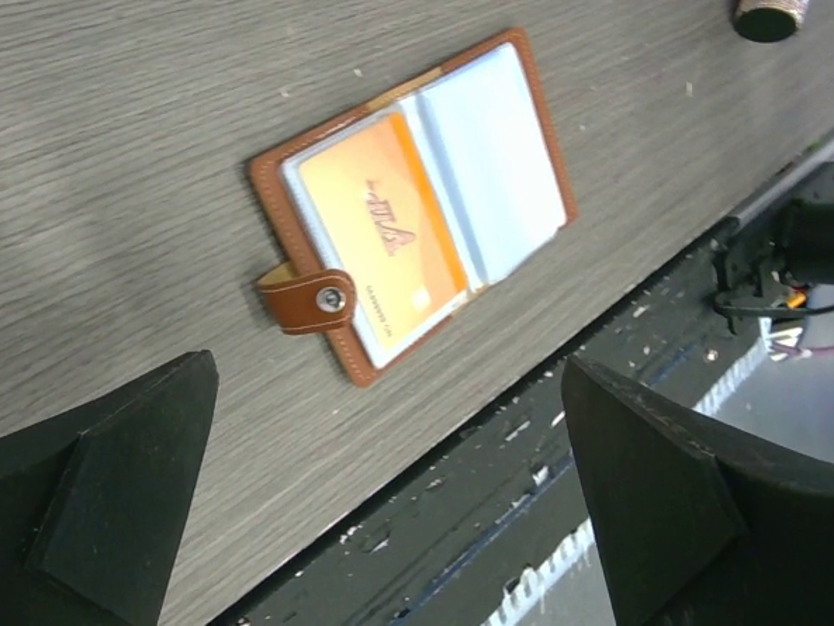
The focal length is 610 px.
Query: is the card holder at column 417, row 197 right of my fingertips?
Result: Yep.
Query: Is the orange card positioned within 4.8 cm of the gripper's forward line of sight?
Result: Yep.
